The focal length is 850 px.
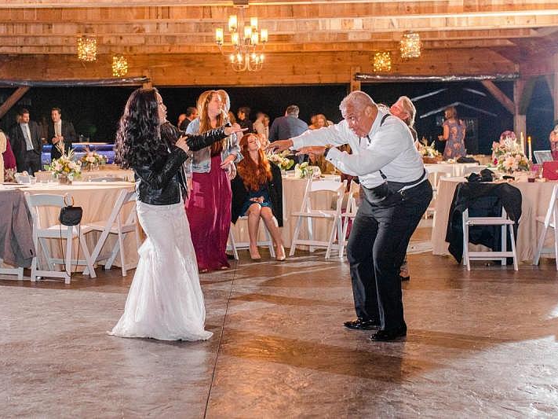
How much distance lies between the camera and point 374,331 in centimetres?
515

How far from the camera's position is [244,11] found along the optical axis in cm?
1092

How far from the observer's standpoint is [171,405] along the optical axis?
375 cm

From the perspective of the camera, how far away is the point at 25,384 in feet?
13.4

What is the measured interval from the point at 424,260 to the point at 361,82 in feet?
32.1

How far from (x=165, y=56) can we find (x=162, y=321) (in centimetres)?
1294

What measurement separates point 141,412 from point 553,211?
4878 mm

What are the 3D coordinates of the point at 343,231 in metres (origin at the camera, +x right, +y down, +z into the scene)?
(0.66, 0.22, 8.62)

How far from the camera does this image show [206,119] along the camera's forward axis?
723 centimetres

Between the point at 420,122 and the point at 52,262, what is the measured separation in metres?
11.5

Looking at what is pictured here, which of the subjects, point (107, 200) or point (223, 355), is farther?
point (107, 200)

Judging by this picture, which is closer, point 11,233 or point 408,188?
point 408,188

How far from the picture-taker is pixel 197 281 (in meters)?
5.09

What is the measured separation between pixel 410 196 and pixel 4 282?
13.0ft

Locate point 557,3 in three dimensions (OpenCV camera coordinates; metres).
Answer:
(3.48, -2.57, 10.57)

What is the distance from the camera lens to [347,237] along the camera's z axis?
9207 mm

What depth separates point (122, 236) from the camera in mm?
7423

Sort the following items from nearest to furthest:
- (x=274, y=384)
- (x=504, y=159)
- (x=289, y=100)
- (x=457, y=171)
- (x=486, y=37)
(x=274, y=384)
(x=504, y=159)
(x=457, y=171)
(x=486, y=37)
(x=289, y=100)

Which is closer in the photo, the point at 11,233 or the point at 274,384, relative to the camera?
the point at 274,384

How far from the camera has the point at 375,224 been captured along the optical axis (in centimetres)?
500

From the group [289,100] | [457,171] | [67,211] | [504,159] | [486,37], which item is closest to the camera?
[67,211]

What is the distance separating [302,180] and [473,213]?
6.23 feet

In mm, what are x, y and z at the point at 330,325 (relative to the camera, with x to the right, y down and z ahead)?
(320, 728, 5306)
